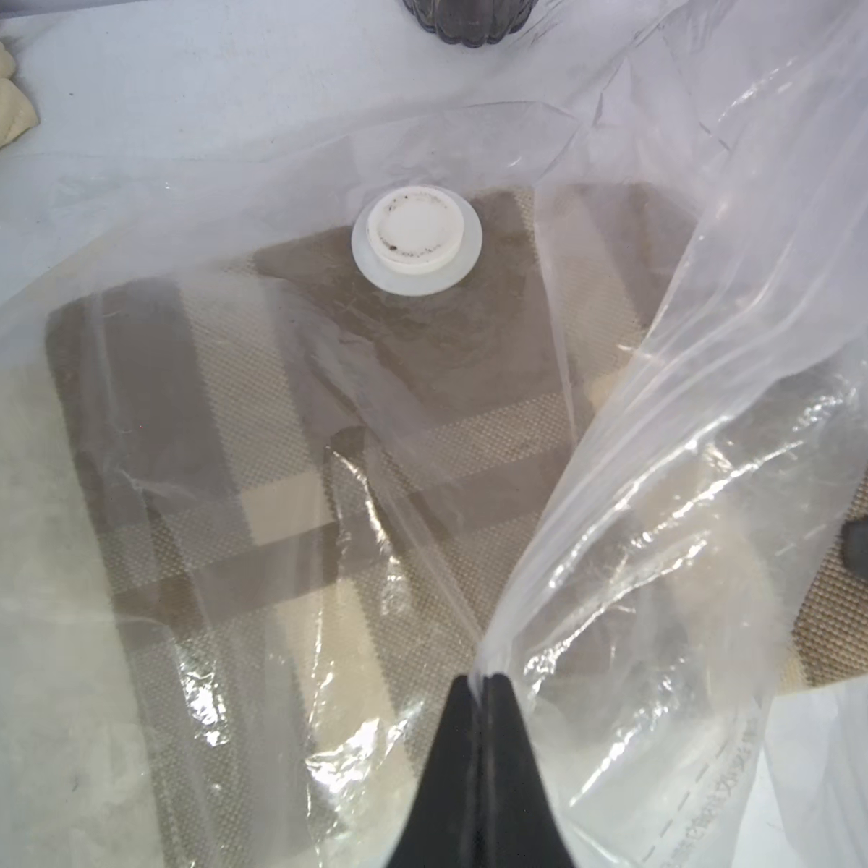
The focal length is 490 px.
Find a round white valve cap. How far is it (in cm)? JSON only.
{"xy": [417, 236], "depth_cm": 27.4}
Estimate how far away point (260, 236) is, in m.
0.295
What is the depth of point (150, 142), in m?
0.305
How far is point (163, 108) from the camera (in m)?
0.310
